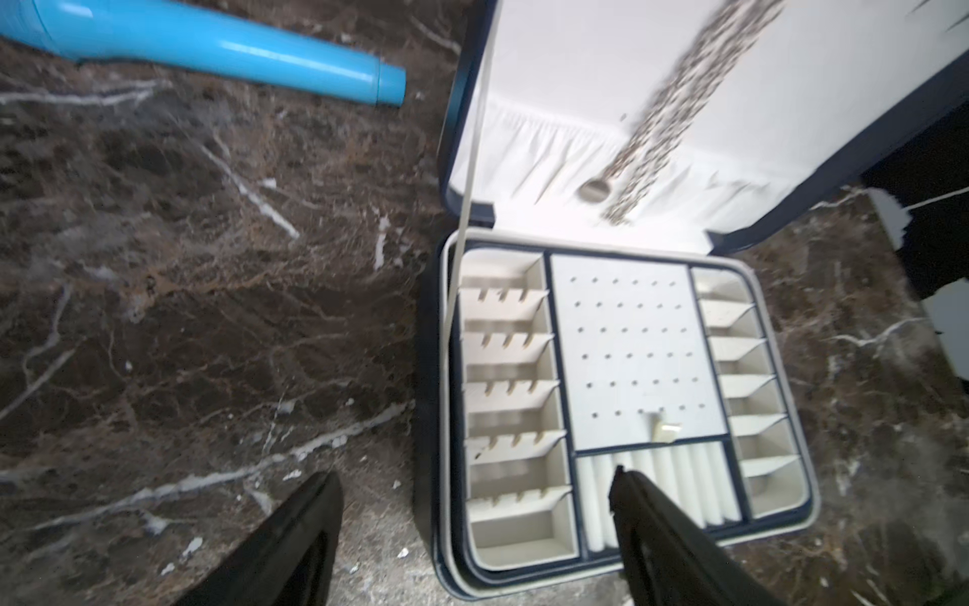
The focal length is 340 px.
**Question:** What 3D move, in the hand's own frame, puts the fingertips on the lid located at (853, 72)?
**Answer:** Shift 19.7 centimeters right, 10.5 centimeters up and 14.4 centimeters forward.

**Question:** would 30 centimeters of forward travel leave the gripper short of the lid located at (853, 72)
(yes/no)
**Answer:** no

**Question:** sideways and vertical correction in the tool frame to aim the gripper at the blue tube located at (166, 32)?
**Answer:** Go 19.1 centimeters left and 12.9 centimeters up.

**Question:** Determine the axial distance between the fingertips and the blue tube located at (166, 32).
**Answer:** About 19.3 centimeters, forward only.

